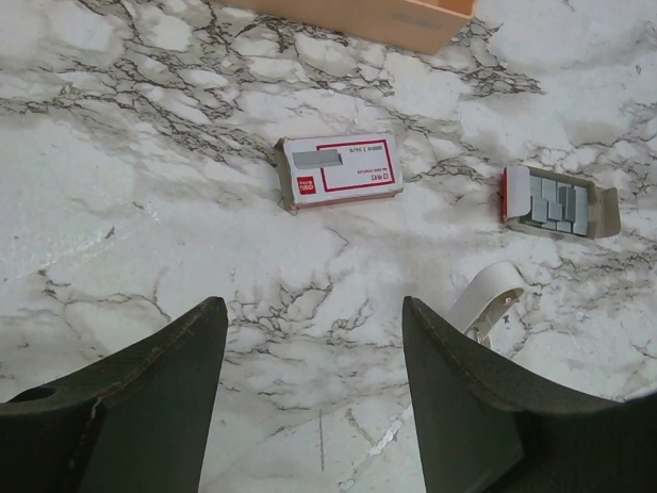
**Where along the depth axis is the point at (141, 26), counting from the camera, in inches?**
10.0 inches

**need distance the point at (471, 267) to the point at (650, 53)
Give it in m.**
0.257 metres

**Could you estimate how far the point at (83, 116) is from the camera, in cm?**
23.9 centimetres

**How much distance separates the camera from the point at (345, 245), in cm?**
27.2 centimetres

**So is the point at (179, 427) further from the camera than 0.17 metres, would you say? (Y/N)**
N

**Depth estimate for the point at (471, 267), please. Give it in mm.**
295 millimetres

